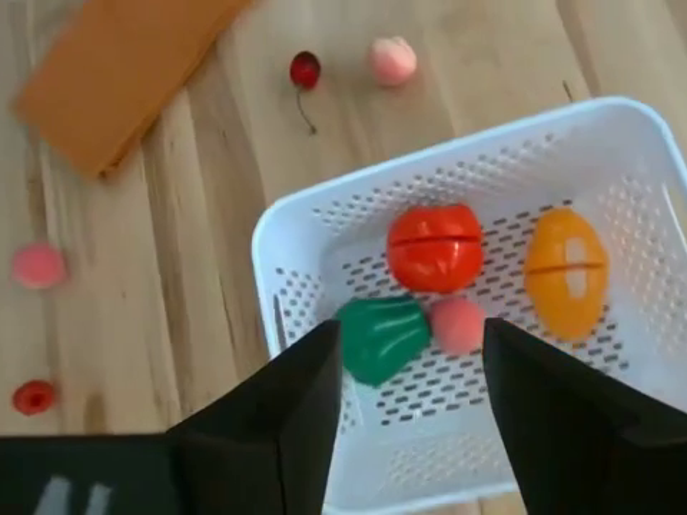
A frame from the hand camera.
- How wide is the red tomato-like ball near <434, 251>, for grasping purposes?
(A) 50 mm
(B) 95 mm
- A
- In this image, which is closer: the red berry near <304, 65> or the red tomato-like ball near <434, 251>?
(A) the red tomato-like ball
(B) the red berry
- A
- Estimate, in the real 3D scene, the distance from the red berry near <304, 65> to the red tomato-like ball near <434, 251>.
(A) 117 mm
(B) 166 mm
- B
